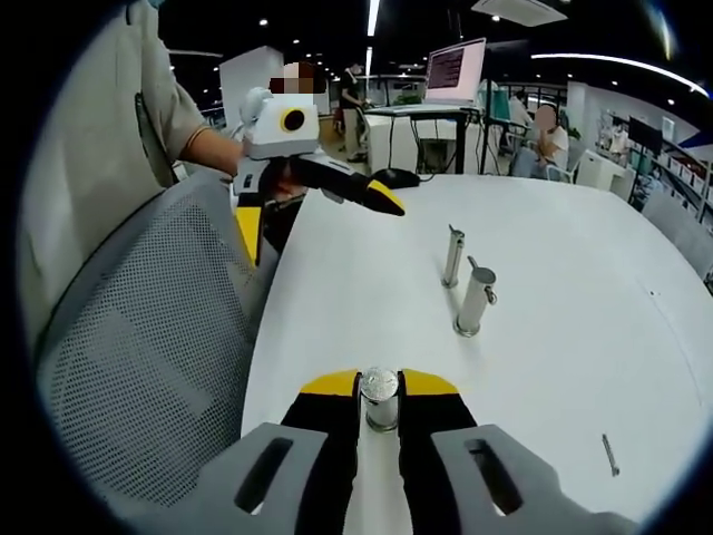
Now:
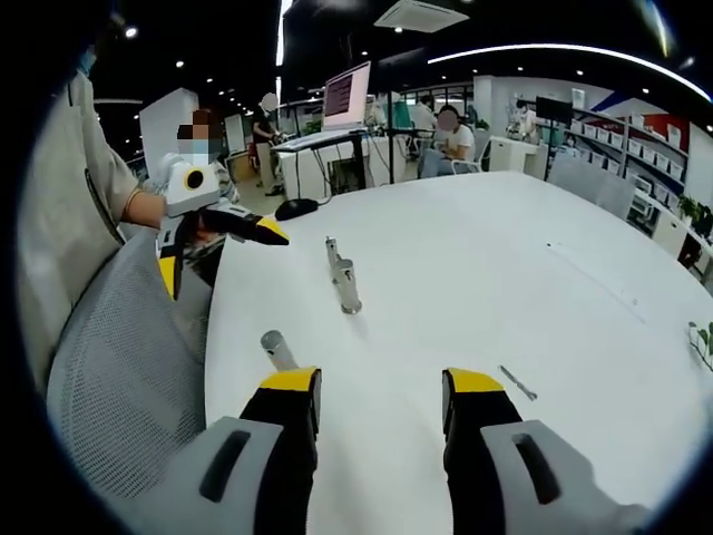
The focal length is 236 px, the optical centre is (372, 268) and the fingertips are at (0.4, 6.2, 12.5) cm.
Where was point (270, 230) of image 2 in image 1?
[383, 195]
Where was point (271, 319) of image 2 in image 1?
[347, 310]
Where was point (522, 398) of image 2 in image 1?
[607, 471]
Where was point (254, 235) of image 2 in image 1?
[360, 198]
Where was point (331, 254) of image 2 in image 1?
[455, 251]
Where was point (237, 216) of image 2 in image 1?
[341, 173]
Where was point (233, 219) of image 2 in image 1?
[334, 174]
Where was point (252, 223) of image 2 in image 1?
[361, 183]
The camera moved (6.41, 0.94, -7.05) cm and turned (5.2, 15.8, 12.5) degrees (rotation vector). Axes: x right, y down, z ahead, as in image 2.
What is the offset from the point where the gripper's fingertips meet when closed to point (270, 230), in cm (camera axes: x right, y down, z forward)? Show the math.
Same point in image 1: (383, 195)
Lens distortion: too large to triangulate
Depth by eye ≈ 24.9 cm
Right of the camera ≈ -11.7 cm
Down from the camera ≈ -4.4 cm
From the fingertips = (right, down, depth) - fingertips = (-11.7, -4.4, 24.9) - (0.4, 6.2, 12.5) = (-12.1, -10.6, 12.4) cm
Would closing now pinch that exact spot? no
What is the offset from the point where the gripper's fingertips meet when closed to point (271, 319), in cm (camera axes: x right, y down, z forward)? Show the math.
Same point in image 1: (347, 310)
Lens distortion: too large to triangulate
Depth by eye ≈ 27.2 cm
Right of the camera ≈ -12.7 cm
Down from the camera ≈ 6.4 cm
From the fingertips = (right, down, depth) - fingertips = (-12.7, 6.4, 27.2) - (0.4, 6.2, 12.5) = (-13.1, 0.2, 14.7) cm
Would closing now pinch that exact spot? no
